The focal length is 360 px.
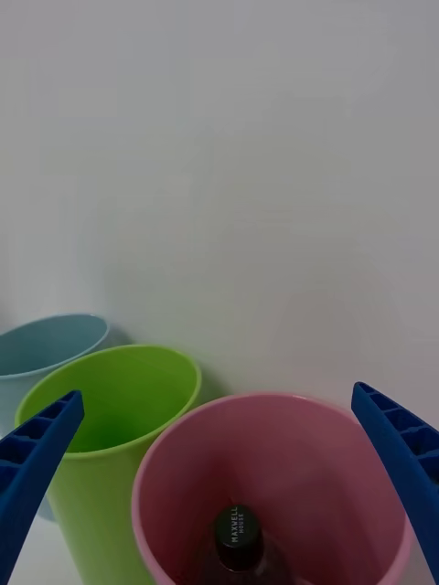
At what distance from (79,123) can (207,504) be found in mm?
405

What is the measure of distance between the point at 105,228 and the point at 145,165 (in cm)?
11.7

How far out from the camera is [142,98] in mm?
321

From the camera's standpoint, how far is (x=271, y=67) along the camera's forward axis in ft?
0.763

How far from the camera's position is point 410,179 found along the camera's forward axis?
201mm

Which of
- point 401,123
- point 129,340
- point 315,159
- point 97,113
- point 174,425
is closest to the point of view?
point 401,123

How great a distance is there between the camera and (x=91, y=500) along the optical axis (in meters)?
0.275

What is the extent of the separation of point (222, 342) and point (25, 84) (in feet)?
1.334

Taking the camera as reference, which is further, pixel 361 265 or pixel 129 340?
pixel 129 340

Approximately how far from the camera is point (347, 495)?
0.255 metres

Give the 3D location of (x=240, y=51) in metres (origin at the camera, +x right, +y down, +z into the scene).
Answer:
(0.017, -0.167, 0.244)

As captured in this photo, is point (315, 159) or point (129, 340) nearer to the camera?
point (315, 159)

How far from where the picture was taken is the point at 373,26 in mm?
188

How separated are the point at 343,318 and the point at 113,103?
0.295 m

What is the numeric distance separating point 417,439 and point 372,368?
6.14 inches

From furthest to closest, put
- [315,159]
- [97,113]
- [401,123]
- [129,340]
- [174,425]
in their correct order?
[129,340], [97,113], [174,425], [315,159], [401,123]

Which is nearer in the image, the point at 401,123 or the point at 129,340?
the point at 401,123

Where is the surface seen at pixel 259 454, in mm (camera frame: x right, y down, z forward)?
(37, 134, 301)

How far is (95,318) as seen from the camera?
0.497m

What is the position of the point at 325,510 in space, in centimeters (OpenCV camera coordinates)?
(8.5, 16.8, 27.7)

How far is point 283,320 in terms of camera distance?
29.5cm

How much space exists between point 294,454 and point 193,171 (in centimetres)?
25.1

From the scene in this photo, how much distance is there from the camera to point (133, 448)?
0.260 metres
